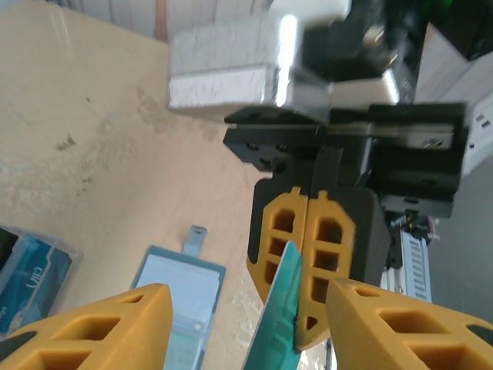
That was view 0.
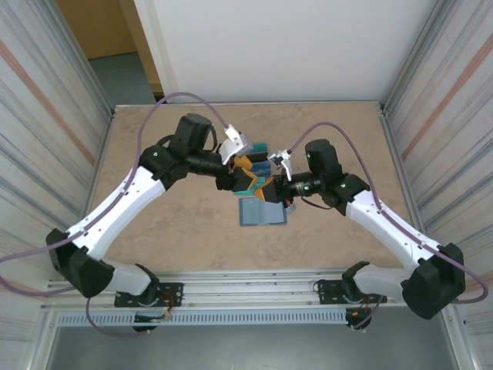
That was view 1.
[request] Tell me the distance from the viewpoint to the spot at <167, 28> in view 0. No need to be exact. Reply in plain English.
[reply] About 68 centimetres from the camera.
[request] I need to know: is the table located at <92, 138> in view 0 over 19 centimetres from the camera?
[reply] Yep
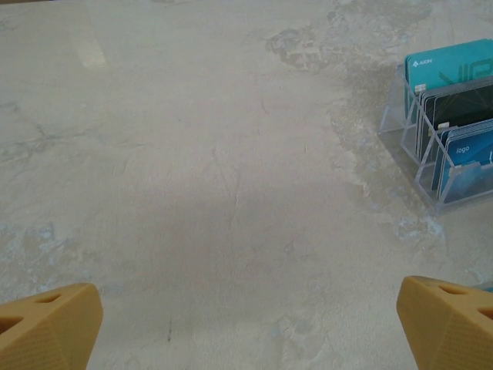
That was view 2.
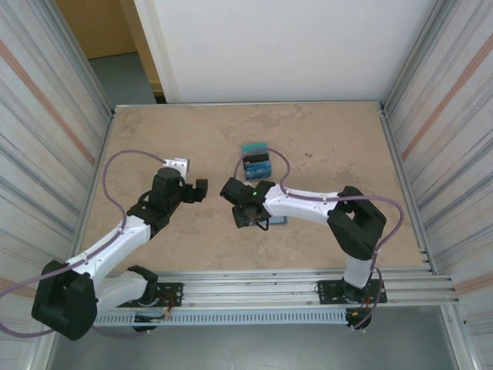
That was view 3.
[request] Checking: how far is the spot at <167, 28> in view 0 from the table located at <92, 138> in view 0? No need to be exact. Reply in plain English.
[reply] Straight line: 36 centimetres.
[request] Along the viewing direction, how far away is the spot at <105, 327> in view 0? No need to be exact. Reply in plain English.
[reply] Its depth is about 7 centimetres.
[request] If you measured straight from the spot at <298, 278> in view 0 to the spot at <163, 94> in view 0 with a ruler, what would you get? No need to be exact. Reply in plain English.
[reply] Looks like 50 centimetres.
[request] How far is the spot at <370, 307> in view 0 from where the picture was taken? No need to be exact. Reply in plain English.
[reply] 7 centimetres from the camera.
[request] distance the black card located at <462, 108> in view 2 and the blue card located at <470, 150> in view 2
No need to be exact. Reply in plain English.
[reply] About 4 centimetres apart.
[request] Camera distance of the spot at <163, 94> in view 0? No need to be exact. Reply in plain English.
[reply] Maybe 55 centimetres.
